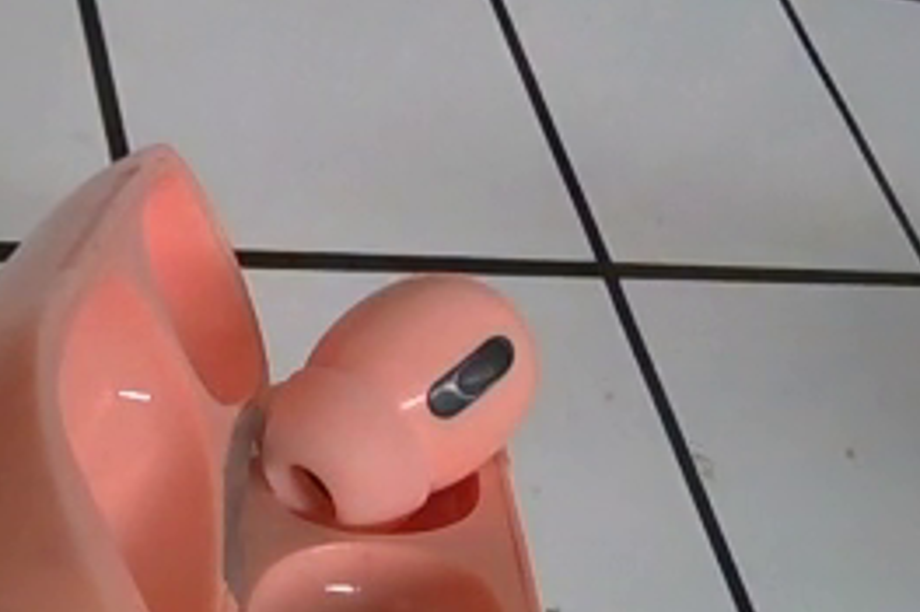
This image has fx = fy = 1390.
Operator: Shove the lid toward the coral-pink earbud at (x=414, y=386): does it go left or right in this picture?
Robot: right
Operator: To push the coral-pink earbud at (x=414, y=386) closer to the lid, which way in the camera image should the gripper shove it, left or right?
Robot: left
